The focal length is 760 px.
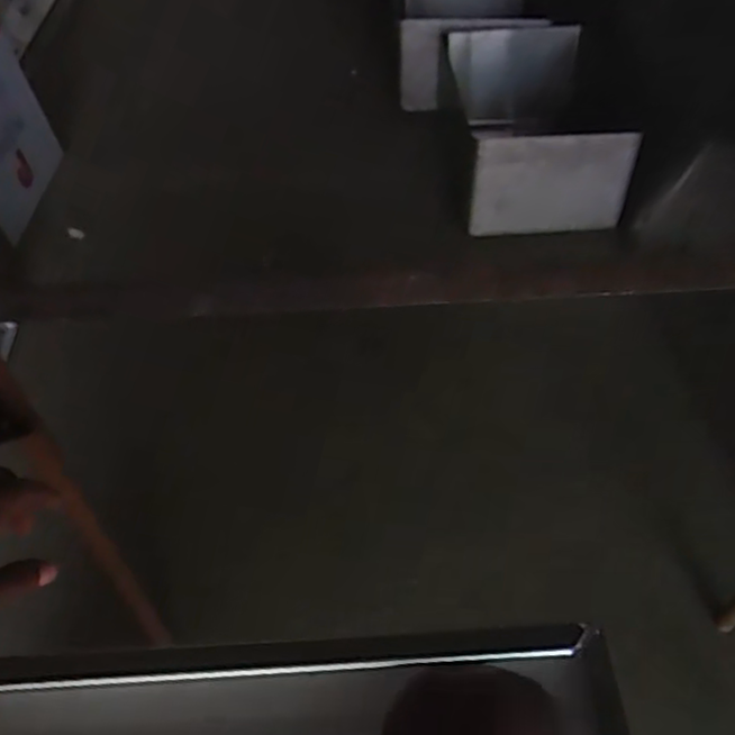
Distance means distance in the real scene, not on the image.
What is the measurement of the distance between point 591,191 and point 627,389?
52.5 cm

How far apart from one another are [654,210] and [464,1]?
1.189 m

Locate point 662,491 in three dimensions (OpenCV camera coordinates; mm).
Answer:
(535, 225, 1375)

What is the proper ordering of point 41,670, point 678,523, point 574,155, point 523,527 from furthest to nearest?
point 574,155, point 523,527, point 678,523, point 41,670

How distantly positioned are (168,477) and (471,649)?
145.3 cm

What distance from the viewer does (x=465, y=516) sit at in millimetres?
1550

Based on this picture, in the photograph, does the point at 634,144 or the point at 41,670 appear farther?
the point at 634,144

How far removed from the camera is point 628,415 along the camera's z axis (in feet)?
4.713

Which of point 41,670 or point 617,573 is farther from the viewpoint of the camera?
point 617,573

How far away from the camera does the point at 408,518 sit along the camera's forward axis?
1591 millimetres

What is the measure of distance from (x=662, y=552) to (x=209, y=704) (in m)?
1.111

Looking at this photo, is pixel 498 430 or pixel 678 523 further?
pixel 498 430

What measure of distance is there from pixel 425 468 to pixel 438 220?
69.3cm

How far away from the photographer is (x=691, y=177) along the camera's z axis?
5.506ft

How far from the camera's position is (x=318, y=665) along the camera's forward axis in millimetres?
374

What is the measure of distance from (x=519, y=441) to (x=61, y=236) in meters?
1.273

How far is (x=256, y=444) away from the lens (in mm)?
1704

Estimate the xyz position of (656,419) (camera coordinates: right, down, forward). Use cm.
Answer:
(53.5, 9.7, 140.1)

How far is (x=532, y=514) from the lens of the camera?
149.4cm

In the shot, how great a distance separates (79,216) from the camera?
2.019 meters

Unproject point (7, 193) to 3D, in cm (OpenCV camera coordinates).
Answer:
(-92.6, -44.7, 194.8)

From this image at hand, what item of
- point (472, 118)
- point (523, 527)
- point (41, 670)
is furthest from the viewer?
point (472, 118)

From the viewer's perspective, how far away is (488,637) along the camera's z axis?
0.377 m
